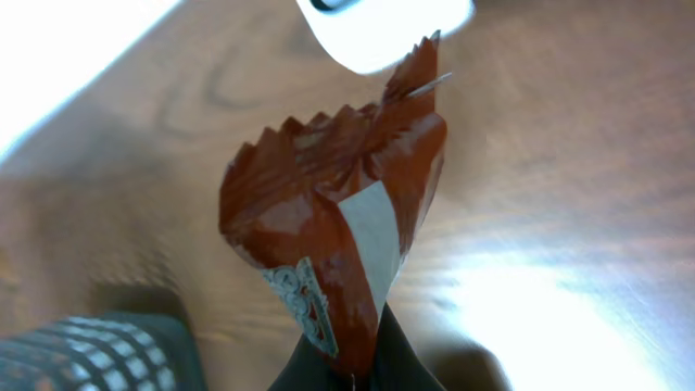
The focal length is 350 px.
Input: what is distance of the spot at (129, 225) to the camera
Spell it out.
Output: Forty-four centimetres
Input: Quick one: depth of the spot at (629, 177)? Spell it out.
Output: Twenty-one centimetres
Input: Work out how far the spot at (489, 320) is from the camera's viewpoint. Spell it out.
Output: Twenty-seven centimetres
Input: From the camera, how far is the spot at (354, 242)? Spell it out.
Output: Seven centimetres
Input: How much distance separates the camera from the spot at (287, 89)? Spell it out.
Output: Thirty centimetres
